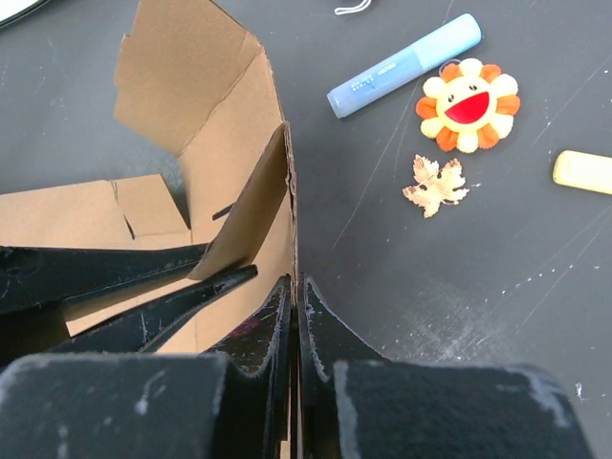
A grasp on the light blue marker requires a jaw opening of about 0.9 inches.
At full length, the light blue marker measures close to 4.6 inches.
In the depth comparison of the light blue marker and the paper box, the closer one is the paper box.
